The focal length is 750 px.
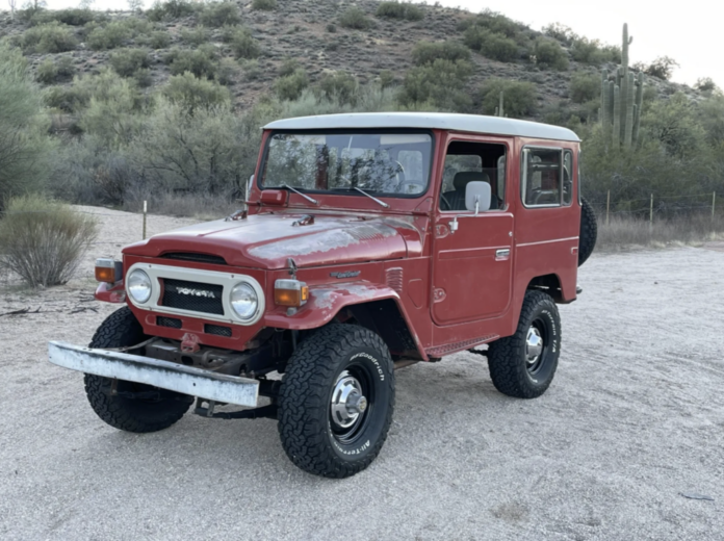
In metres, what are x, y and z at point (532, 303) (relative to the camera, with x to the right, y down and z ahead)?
(1.37, 0.26, 6.01)

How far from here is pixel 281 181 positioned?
221 inches

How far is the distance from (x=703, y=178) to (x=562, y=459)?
2139 cm

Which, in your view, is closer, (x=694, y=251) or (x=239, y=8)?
(x=694, y=251)

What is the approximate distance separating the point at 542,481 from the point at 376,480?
0.98 metres

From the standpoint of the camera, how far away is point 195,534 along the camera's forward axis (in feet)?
12.1

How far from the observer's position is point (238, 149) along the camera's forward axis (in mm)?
23062

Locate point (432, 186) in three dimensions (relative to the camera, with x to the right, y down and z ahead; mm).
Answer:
(466, -556, 4961)

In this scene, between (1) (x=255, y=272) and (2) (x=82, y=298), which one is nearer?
(1) (x=255, y=272)

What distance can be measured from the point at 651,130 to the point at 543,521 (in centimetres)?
2656

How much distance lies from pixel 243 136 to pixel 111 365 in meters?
20.0

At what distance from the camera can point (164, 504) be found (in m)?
4.00

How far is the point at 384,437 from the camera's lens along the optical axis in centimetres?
454

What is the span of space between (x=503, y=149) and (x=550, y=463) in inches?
91.6

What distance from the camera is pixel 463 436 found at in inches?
202

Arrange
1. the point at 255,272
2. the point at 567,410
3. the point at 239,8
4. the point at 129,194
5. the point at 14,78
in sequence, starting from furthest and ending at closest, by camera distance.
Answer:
the point at 239,8 > the point at 129,194 > the point at 14,78 > the point at 567,410 > the point at 255,272

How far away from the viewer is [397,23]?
53312 mm

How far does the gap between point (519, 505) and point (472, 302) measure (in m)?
1.66

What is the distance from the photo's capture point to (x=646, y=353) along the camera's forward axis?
7.77 m

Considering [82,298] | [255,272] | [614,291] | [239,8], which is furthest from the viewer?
[239,8]

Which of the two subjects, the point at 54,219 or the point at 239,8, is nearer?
the point at 54,219

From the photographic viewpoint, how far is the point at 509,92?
3875cm

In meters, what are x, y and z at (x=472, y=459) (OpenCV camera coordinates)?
(0.70, 1.20, 4.73)
